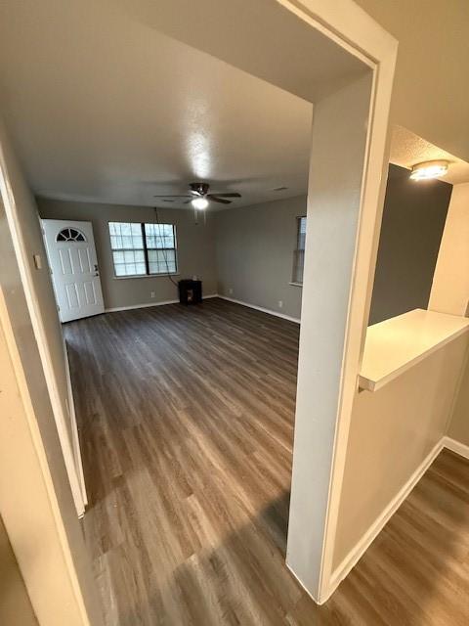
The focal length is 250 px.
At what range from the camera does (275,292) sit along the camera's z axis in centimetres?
539

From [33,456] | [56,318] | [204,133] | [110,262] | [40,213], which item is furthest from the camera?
[110,262]

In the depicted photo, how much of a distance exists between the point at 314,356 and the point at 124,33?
5.09ft

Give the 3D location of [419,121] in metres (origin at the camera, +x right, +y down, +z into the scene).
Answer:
(0.61, -0.63, 0.83)

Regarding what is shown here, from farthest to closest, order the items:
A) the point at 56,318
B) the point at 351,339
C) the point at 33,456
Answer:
1. the point at 56,318
2. the point at 351,339
3. the point at 33,456

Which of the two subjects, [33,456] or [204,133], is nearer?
[33,456]

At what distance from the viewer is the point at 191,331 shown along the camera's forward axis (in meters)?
4.48

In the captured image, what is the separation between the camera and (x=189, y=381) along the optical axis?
2.90 meters

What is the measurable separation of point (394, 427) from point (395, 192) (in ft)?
10.9

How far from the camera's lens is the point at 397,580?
1.20 metres

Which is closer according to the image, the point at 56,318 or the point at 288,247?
the point at 56,318

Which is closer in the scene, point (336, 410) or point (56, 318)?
point (336, 410)

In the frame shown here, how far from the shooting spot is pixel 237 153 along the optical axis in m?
2.47

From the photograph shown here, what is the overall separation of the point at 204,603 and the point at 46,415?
1287 millimetres

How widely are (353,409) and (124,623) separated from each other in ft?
4.33

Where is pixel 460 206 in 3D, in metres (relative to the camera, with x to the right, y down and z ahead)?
(1.45, -0.68, 1.63)

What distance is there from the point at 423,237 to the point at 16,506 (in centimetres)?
410

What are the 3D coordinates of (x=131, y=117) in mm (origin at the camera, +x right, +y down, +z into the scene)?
(-724, -1369, 1778)

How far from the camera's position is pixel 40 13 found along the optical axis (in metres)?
0.98

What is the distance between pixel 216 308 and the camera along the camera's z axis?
595 cm

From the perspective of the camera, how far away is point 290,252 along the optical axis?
16.2 feet

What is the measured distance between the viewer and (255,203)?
5.48 m

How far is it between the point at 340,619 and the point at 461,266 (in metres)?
2.02
